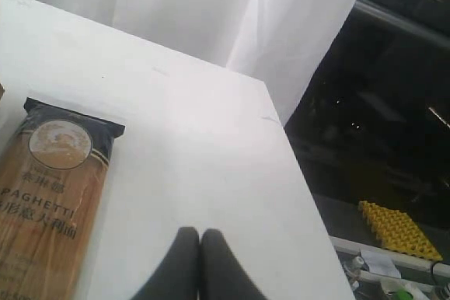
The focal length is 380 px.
### Must the end effector translate rightward to align with the spaghetti?
a: No b: Yes
a

### If the hand keeps moving straight where it points, how far until the fingertips are level with the spaghetti?
a: 7.3 cm b: 14.8 cm
b

